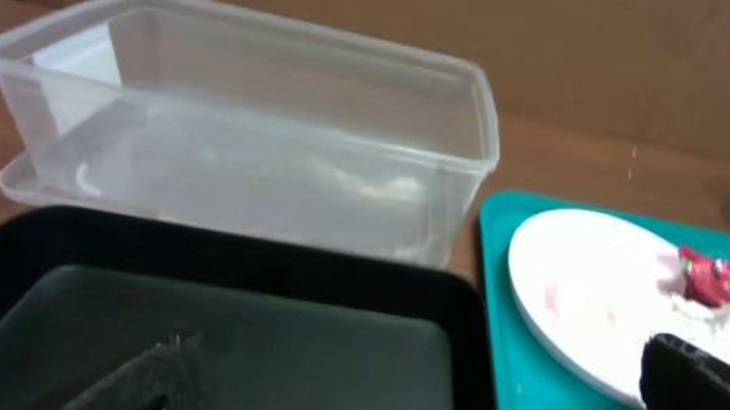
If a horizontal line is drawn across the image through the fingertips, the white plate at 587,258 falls above it.
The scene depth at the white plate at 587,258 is 0.389 meters.
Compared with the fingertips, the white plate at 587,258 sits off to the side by 0.138 meters to the right.
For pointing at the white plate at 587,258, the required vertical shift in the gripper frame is down.
